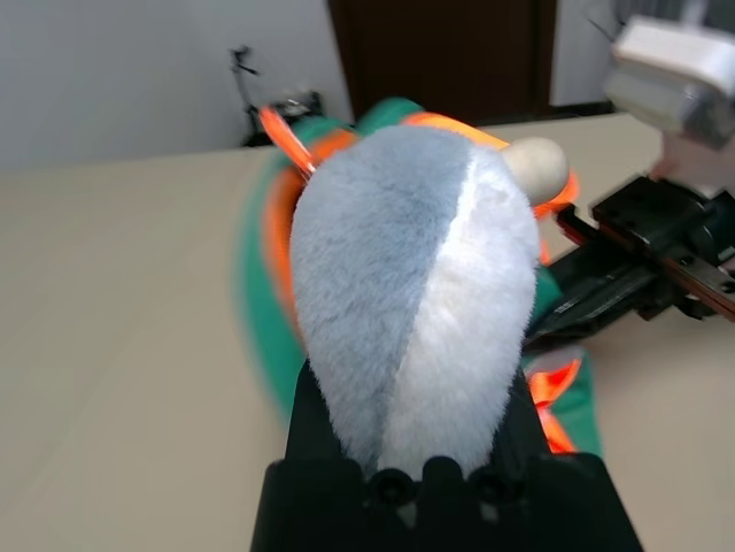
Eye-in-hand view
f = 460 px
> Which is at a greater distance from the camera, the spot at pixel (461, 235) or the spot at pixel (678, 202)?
The spot at pixel (678, 202).
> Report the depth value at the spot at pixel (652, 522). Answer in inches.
About 11.4in.
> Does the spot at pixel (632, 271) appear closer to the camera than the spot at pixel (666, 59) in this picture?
Nope.
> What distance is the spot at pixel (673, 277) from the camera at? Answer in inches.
About 8.8in.
